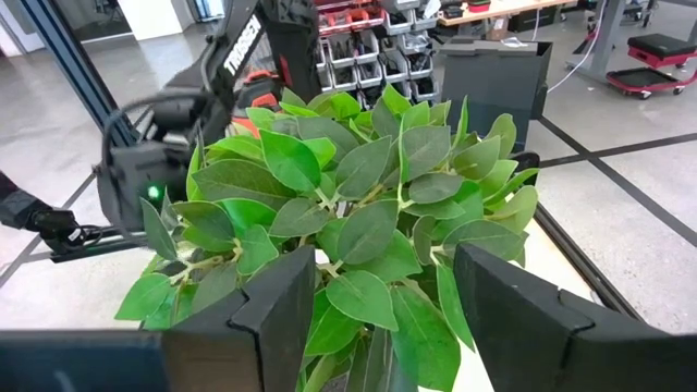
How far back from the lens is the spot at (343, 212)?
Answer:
0.15 m.
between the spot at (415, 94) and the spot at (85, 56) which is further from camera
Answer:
The spot at (415, 94).
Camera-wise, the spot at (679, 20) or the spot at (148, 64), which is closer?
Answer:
The spot at (679, 20).
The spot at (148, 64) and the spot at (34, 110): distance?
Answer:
1.41 m.
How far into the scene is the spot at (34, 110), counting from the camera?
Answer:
4.16 m.
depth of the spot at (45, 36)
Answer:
0.51 m.
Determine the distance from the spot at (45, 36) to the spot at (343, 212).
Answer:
0.62 m.
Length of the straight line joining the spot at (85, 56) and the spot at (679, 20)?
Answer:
4.39 m.
